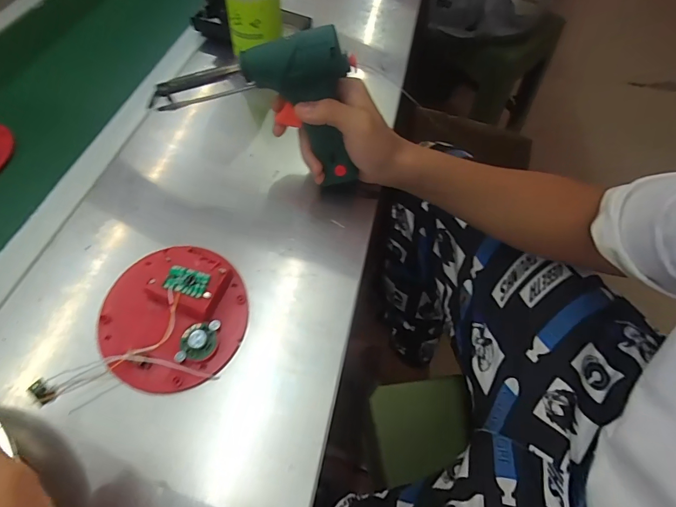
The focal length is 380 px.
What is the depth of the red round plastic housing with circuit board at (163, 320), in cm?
31.5
